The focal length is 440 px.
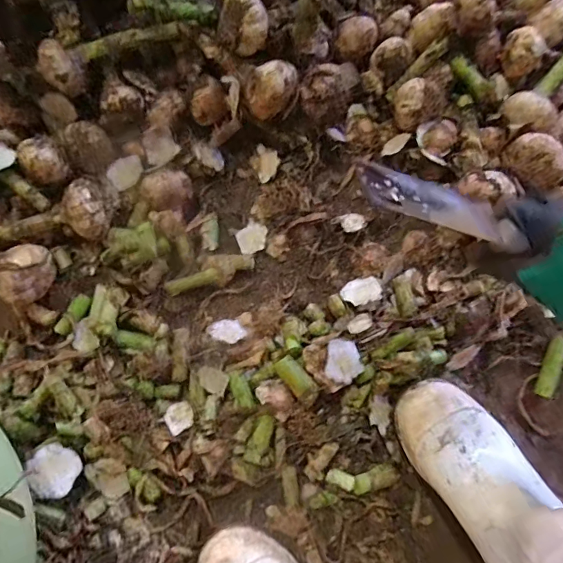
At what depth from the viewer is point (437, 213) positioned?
12.93 inches

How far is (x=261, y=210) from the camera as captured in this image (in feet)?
1.70

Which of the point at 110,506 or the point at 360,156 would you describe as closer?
the point at 110,506

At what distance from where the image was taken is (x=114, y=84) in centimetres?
47.7

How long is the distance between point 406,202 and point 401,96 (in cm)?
23.6

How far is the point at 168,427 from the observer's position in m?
0.46

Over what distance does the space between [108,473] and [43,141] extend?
0.38 metres

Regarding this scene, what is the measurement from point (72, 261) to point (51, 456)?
213 mm

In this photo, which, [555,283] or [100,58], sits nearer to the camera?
[555,283]

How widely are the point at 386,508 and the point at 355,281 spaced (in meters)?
0.24

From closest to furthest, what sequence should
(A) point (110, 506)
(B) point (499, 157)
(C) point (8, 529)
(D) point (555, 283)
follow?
(D) point (555, 283) < (C) point (8, 529) < (A) point (110, 506) < (B) point (499, 157)

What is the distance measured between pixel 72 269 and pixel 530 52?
574 millimetres

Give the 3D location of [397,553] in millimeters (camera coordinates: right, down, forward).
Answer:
(118, 279, 446)

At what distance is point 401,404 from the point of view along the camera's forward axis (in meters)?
0.46

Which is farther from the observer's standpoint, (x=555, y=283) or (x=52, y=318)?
(x=52, y=318)

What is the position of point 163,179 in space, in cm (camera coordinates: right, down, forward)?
(-13.0, -11.3, 48.0)

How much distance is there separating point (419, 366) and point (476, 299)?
99 mm

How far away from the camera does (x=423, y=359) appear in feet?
1.47

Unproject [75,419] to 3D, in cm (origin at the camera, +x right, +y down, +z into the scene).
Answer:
(-21.5, 14.4, 45.6)

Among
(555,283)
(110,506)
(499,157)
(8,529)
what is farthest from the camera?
(499,157)

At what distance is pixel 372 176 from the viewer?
1.069 feet

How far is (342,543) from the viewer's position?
0.45 meters

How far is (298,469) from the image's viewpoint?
0.45m
